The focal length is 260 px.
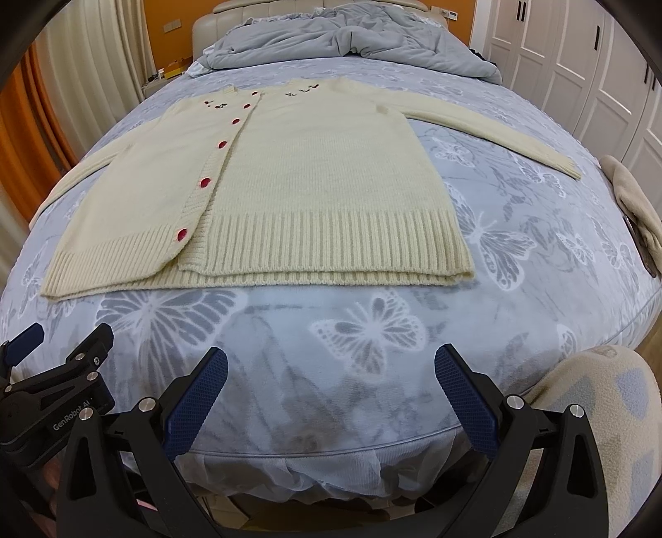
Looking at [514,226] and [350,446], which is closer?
[350,446]

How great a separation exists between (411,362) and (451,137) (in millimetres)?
343

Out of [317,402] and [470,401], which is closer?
[470,401]

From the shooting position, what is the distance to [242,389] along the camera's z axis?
138 mm

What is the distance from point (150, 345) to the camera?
0.486 feet

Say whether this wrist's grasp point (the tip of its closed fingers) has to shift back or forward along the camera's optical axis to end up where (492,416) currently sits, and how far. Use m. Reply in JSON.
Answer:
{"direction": "back", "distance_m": 0.070}

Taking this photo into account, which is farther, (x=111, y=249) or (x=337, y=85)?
(x=337, y=85)

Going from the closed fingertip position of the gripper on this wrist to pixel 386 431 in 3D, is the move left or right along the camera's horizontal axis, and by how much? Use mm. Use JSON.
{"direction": "right", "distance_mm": 30}

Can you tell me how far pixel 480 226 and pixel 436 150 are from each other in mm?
140

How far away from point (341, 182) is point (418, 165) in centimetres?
8.9

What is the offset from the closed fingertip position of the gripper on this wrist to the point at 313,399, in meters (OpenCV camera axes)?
(-0.012, 0.032, 0.008)

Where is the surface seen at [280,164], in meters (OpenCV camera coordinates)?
(-0.052, -0.117, 0.241)

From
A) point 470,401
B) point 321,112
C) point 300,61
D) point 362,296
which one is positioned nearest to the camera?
point 470,401

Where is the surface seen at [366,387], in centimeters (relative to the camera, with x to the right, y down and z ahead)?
(2.0, 6.3, 14.1)

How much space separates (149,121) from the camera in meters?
0.41

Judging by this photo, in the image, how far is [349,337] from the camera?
156 millimetres

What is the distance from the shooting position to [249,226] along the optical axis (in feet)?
0.64

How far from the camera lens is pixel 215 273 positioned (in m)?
0.17

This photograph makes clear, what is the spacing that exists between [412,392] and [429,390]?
0.037 ft

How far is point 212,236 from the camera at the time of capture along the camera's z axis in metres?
0.19

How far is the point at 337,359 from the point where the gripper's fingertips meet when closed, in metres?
0.02

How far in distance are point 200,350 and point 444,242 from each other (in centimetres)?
18.9

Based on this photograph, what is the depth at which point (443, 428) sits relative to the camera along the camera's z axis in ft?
0.41

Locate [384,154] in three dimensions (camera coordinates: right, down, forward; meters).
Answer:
(0.057, -0.135, 0.250)

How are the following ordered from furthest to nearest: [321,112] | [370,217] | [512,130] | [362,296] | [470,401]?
[512,130]
[321,112]
[370,217]
[362,296]
[470,401]

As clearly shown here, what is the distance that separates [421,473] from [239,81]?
0.87 metres

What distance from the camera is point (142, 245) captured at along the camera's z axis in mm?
193
